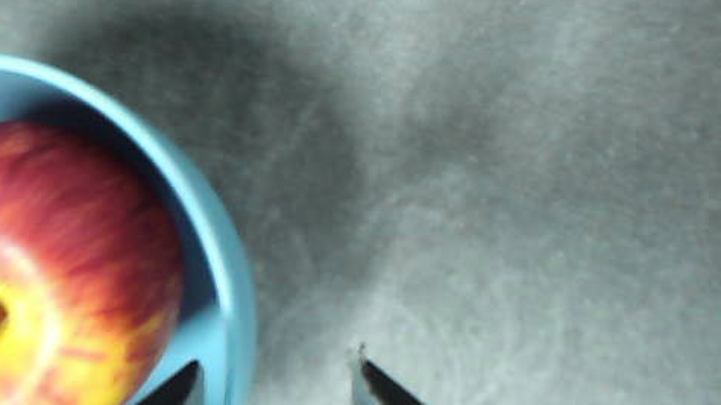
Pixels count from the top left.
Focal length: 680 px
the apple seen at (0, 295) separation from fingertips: 58 millimeters
